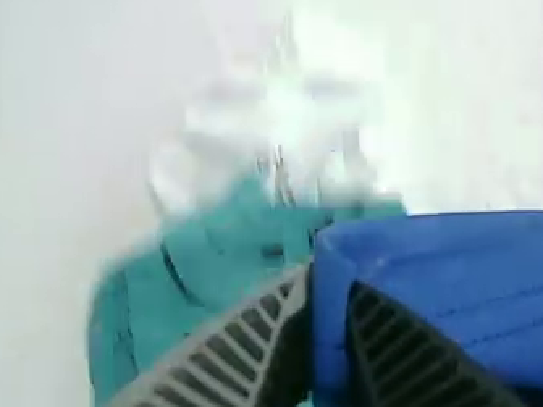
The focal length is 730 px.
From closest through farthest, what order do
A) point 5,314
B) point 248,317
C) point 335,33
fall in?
point 248,317, point 335,33, point 5,314

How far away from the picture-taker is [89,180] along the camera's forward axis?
17.77 inches

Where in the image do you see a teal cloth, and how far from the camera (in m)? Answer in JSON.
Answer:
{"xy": [175, 306], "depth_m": 0.333}

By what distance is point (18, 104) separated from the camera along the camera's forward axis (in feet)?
1.62

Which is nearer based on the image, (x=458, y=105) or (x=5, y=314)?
(x=458, y=105)

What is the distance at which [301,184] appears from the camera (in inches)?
14.34

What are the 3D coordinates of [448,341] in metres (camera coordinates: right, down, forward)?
(0.027, 0.021, 0.109)

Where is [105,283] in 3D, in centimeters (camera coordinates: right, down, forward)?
(-7.8, 3.7, 36.4)

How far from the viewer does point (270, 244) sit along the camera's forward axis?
0.33 metres

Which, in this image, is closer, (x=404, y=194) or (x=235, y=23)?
(x=404, y=194)

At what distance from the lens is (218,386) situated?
10.1 centimetres

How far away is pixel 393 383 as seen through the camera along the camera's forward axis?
0.10 meters

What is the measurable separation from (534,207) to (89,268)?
25.8 cm

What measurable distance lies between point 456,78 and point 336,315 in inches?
9.31

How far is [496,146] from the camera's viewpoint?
32.1 centimetres

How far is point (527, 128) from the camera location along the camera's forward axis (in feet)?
1.03

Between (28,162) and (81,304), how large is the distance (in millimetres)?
102
